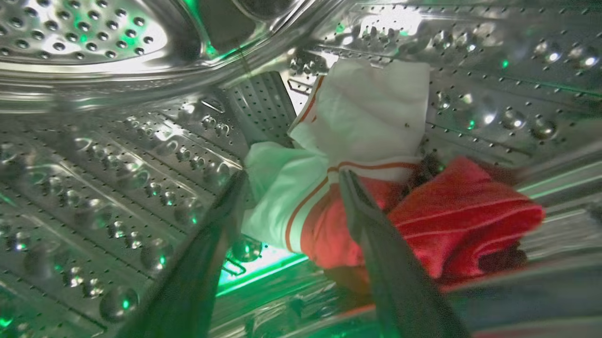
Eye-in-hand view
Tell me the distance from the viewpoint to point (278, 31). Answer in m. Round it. 0.28
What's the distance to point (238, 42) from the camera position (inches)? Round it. 11
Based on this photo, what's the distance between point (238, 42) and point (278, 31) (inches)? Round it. 2
